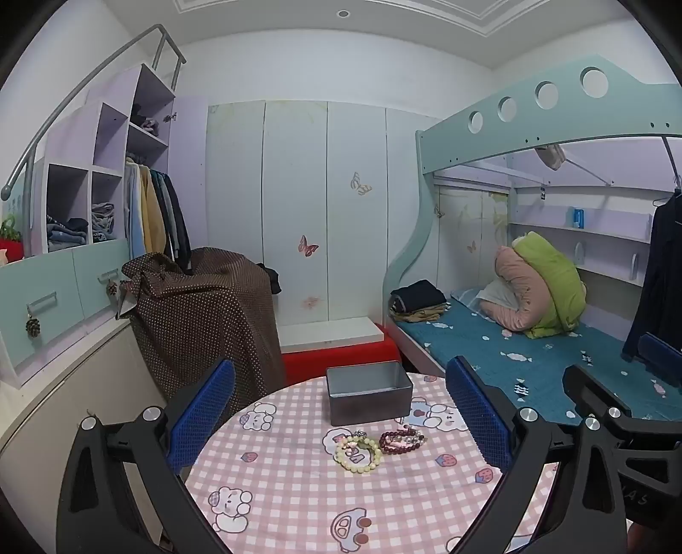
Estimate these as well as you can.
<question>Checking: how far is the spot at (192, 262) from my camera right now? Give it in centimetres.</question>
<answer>Along the camera's viewing axis, the spot at (192, 262) is 137.1cm out.</answer>
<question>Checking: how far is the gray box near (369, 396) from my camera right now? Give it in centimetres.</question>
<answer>Along the camera's viewing axis, the gray box near (369, 396) is 40.8cm out.</answer>
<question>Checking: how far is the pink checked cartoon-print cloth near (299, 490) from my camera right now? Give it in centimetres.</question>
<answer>Along the camera's viewing axis, the pink checked cartoon-print cloth near (299, 490) is 28.0cm out.</answer>
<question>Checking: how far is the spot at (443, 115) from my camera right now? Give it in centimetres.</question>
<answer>Along the camera's viewing axis, the spot at (443, 115) is 162.9cm out.</answer>
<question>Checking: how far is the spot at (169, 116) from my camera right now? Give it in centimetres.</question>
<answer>Along the camera's viewing axis, the spot at (169, 116) is 113.5cm out.</answer>
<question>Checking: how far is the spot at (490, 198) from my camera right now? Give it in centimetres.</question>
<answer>Along the camera's viewing axis, the spot at (490, 198) is 182.1cm out.</answer>
